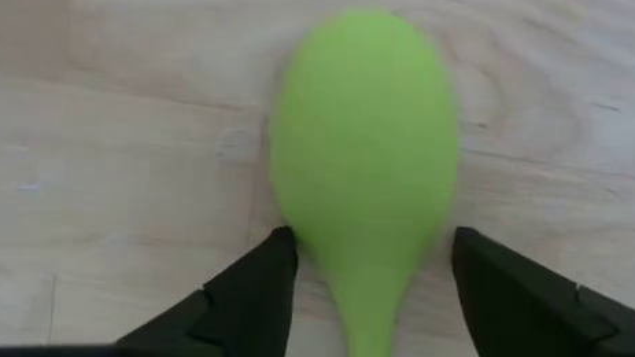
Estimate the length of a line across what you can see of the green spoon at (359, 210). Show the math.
Physical span ~ 3.3 cm
Opposite edges: (281, 210), (447, 210)
Span in the image = 447 - 281 = 166 px
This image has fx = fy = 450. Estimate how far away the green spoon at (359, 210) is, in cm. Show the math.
Depth = focal length * physical span / span in the image = 450 * 3.3 / 166 = 8.9 cm
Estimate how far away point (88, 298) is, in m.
0.095
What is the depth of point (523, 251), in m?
0.089
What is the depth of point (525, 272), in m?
0.079
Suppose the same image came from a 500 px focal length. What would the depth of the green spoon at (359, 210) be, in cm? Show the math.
Depth = focal length * physical span / span in the image = 500 * 3.3 / 166 = 9.9 cm
